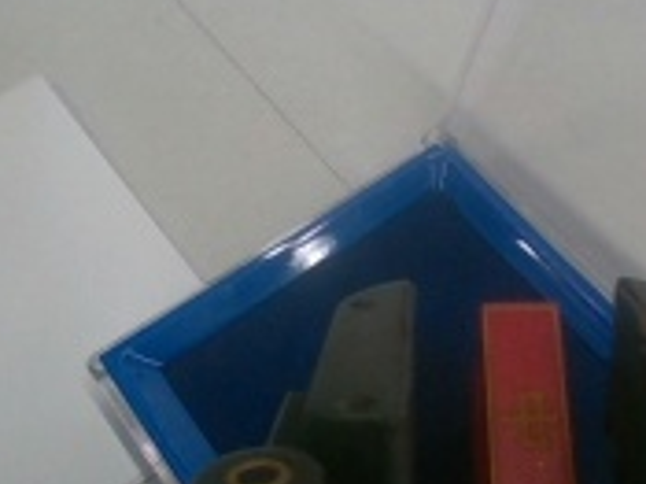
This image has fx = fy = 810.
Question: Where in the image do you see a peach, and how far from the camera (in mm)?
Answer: I can't find the peach in this picture.

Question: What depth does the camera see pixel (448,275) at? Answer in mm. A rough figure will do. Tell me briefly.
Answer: The distance from the camera to pixel (448,275) is 155 millimeters.

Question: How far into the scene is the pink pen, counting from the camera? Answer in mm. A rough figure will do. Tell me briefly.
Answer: I don't see a pink pen.

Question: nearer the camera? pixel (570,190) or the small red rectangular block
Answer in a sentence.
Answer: Comparing how far pixel (570,190) and the small red rectangular block are from the camera, the nearer is the small red rectangular block.

